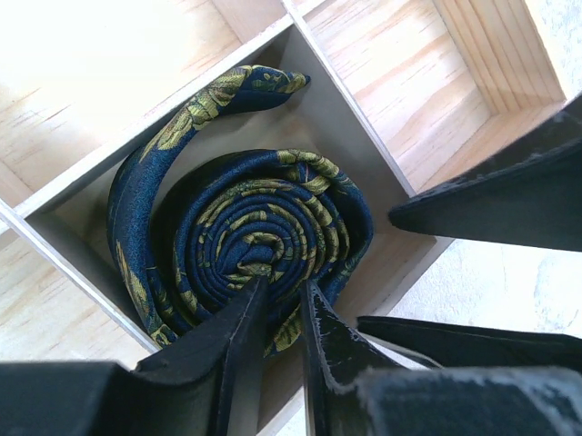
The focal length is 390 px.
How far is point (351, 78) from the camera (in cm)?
20.0
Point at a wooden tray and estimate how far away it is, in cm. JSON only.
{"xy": [52, 82], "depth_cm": 14.8}
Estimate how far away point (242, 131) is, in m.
0.178
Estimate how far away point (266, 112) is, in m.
0.181
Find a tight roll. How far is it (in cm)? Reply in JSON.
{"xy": [264, 215], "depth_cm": 13.9}
